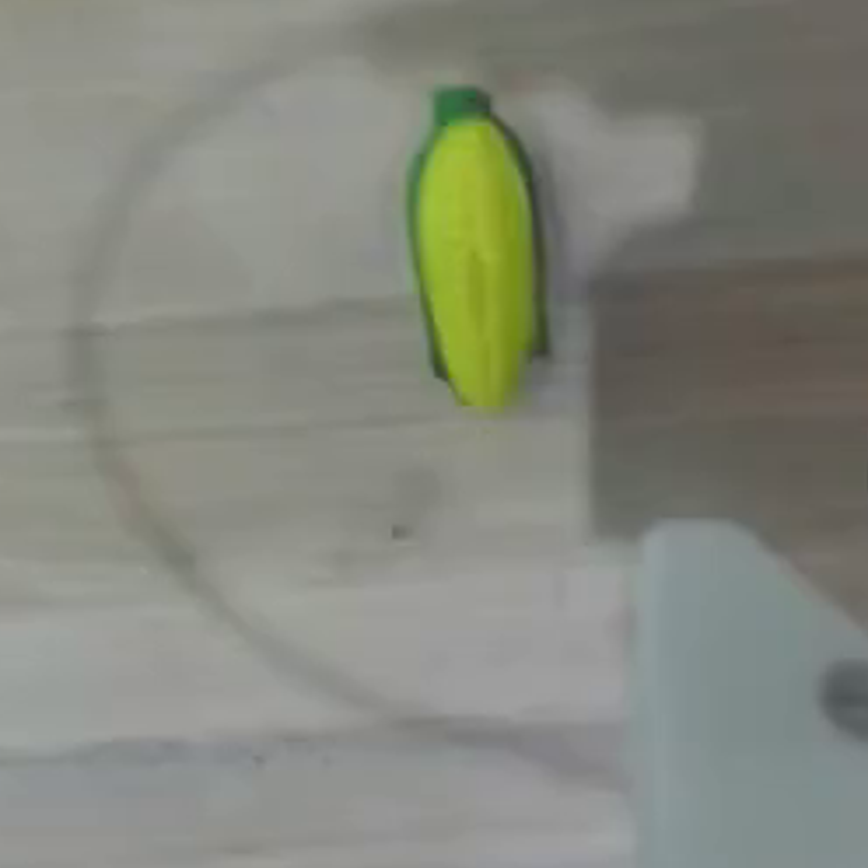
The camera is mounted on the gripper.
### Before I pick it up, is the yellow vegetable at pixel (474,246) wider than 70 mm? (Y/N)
N.

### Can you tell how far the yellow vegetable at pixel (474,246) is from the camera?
That's 35.3 cm.

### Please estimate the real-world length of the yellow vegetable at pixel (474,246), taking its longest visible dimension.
around 9.0 cm

